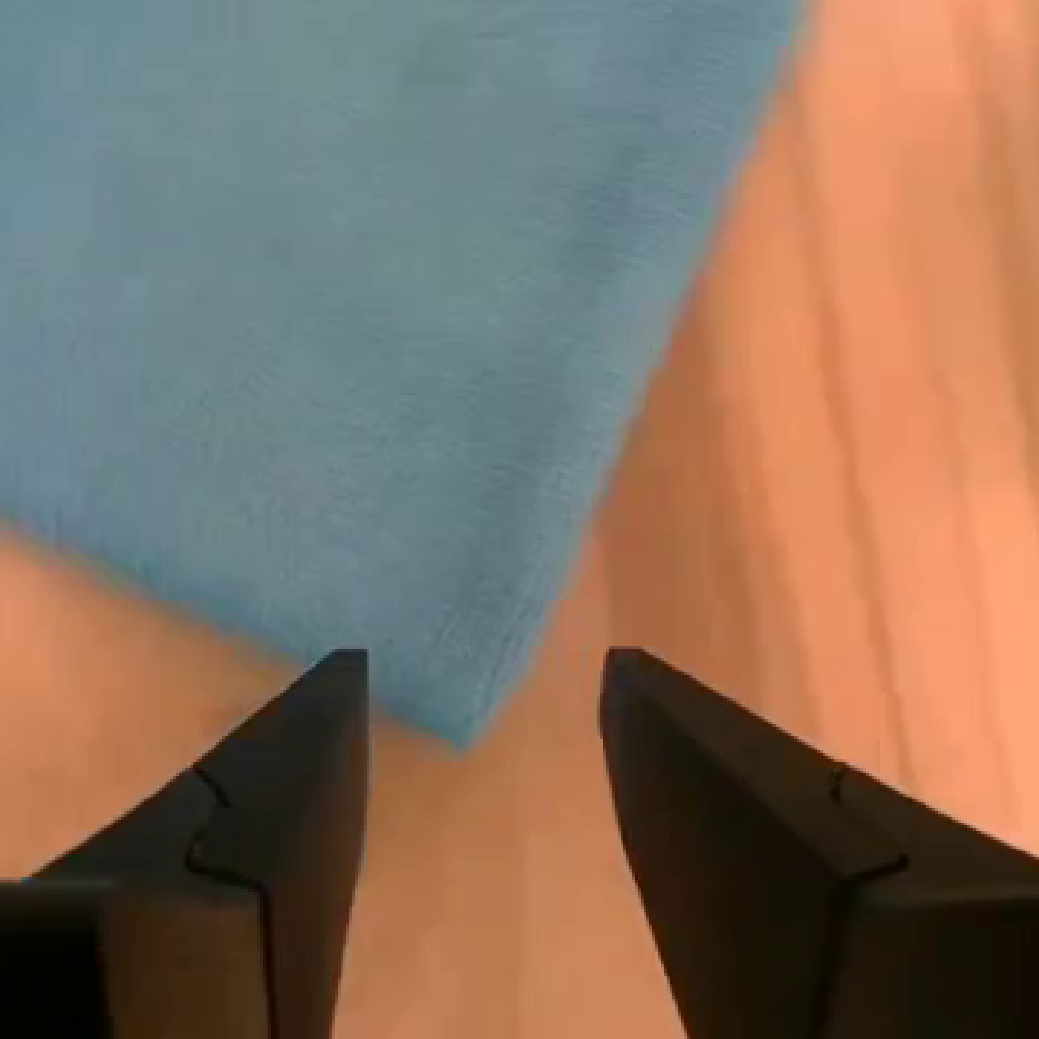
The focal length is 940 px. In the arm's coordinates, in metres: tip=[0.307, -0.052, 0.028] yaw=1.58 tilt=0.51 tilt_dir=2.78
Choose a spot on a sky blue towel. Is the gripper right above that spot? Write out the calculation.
Sky blue towel: at (203, 269)
Spot straight below the gripper: (452, 672)
Gap right in the image ≈ -0.037 m
Gap up in the image ≈ 0.058 m
Image right, in the arm's axes = (cos(yaw), sin(yaw)) = (cos(1.58), sin(1.58)) = (-0.009, 1.000)
Image up, in the arm's axes = (-sin(yaw), cos(yaw)) = (-1.000, -0.009)
Move = gap right · image right + gap up · image up = -0.037 · (-0.009, 1.000) + 0.058 · (-1.000, -0.009) = (-0.058, -0.038) m
Target = tip + move = (0.307, -0.052) + (-0.058, -0.038) = (0.249, -0.090) m
Distance to move = √((-0.058)² + (-0.038)²) = 0.069 m
Lined up (within 0.02 m)? 0.069 ≥ 0.02, so no
